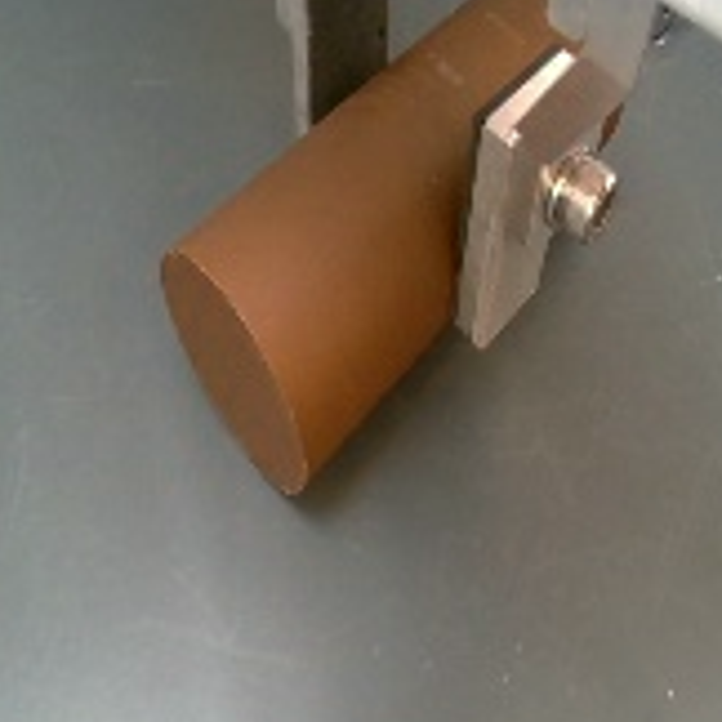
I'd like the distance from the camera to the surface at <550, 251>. It's 17.0 cm away.
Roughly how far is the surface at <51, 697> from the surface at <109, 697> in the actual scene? It comes to 1.0 cm.
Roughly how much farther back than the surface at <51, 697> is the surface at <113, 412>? The surface at <113, 412> is farther by 2.5 cm.
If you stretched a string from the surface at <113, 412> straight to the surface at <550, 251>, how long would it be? Close to 10.5 cm.
